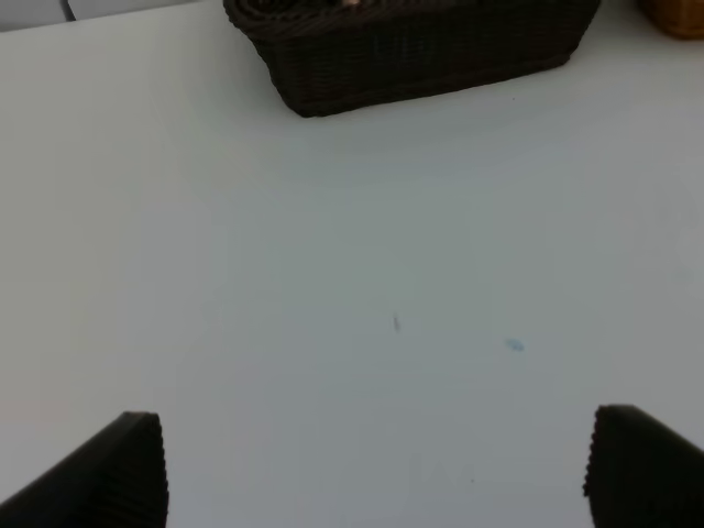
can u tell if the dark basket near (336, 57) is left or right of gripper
Left.
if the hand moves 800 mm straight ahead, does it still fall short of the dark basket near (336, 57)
No.
